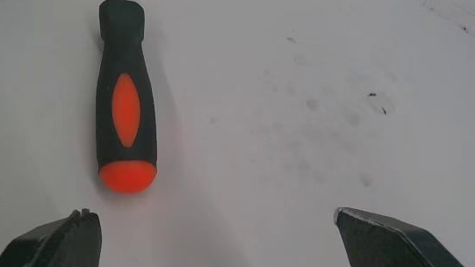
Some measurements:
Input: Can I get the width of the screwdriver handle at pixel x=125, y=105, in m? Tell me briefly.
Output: The real-world width of the screwdriver handle at pixel x=125, y=105 is close to 0.022 metres.
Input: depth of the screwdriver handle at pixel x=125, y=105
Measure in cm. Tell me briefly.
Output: From the lens, the screwdriver handle at pixel x=125, y=105 is about 13.6 centimetres away.
